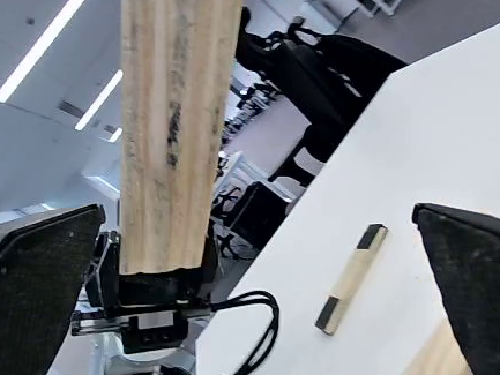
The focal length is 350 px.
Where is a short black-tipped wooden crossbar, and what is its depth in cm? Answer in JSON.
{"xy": [350, 293], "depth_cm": 39.1}
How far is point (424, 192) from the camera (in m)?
0.399
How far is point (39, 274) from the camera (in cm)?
7.1
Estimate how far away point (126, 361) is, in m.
0.294
